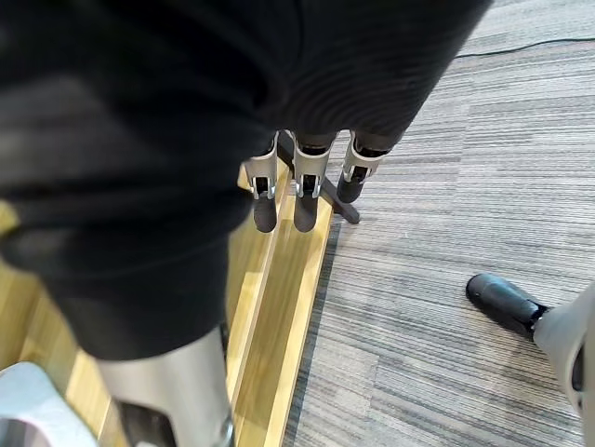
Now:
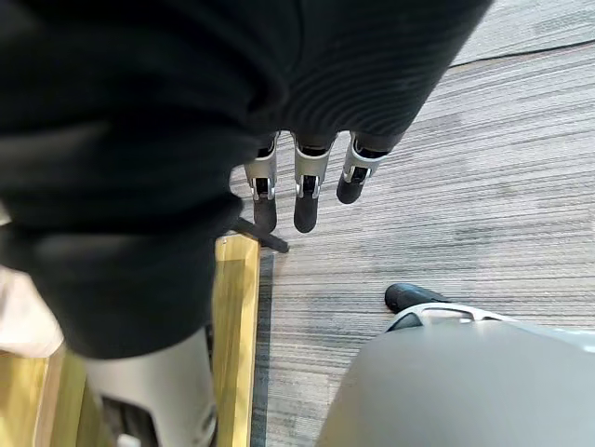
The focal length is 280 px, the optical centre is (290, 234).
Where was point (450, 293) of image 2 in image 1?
[544, 301]
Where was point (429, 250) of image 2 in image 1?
[530, 249]
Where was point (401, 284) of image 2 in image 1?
[486, 280]
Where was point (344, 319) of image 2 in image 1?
[408, 305]
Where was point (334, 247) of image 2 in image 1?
[411, 227]
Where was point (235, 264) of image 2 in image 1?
hidden
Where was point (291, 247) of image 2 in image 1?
[362, 219]
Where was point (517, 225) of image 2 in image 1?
out of view
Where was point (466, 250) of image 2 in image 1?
[576, 257]
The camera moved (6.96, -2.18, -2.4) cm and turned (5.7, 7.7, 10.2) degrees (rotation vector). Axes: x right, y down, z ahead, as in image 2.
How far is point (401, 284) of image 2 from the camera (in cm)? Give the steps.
Match in image 1: (486, 280)
Lens distortion: small
With the camera's turn undone = (486, 280) rotated by (-5.7, -7.7, -10.2) degrees = (444, 274)
Disparity in x = 444 - 401 = 43 px
Pixels from centre = 444 - 290 = 154 px
Depth = (focal length * move right - pixels from centre * move ahead) / disparity = (280 * 6.96 - 154 * (-2.4)) / 43 = (1948.8 - (-369.6)) / 43 = 2318.4 / 43 = 53.9 cm
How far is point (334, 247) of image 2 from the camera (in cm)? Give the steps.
Match in image 1: (411, 227)
Lens distortion: small
With the camera's turn undone = (411, 227) rotated by (-5.7, -7.7, -10.2) degrees = (368, 237)
Disparity in x = 368 - 334 = 34 px
Pixels from centre = 368 - 290 = 78 px
Depth = (focal length * move right - pixels from centre * move ahead) / disparity = (280 * 6.96 - 78 * (-2.4)) / 34 = (1948.8 - (-187.2)) / 34 = 2136 / 34 = 62.8 cm
